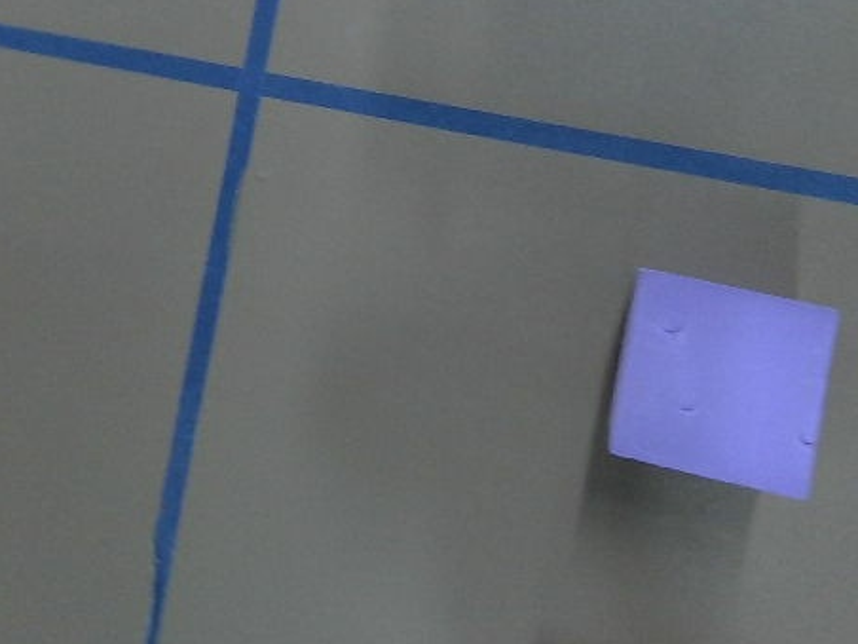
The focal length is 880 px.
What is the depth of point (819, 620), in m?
0.327
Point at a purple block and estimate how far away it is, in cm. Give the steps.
Position in the image: (726, 363)
Edges: (622, 361), (822, 404)
Apparent span = sqrt((822 - 622)^2 + (404 - 361)^2) = 205 px
Real span ≈ 6.3 cm
Distance = focal length * real span / apparent span = 880 * 6.3 / 205 = 27.0 cm
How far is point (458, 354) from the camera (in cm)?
35.2
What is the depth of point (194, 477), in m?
0.368
